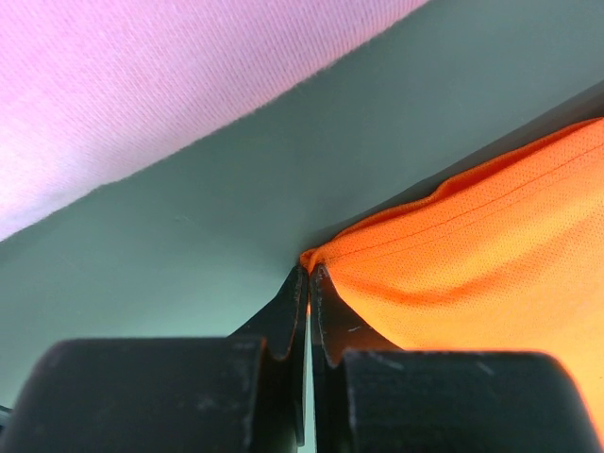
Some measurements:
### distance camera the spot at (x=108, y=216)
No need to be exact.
123 millimeters

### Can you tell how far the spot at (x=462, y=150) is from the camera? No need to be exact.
127 millimeters

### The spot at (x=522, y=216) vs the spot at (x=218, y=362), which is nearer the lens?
the spot at (x=218, y=362)

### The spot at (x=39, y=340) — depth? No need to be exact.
155 millimeters

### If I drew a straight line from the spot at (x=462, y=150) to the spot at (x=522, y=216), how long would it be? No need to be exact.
41 millimeters

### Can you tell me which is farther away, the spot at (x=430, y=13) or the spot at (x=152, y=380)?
the spot at (x=430, y=13)

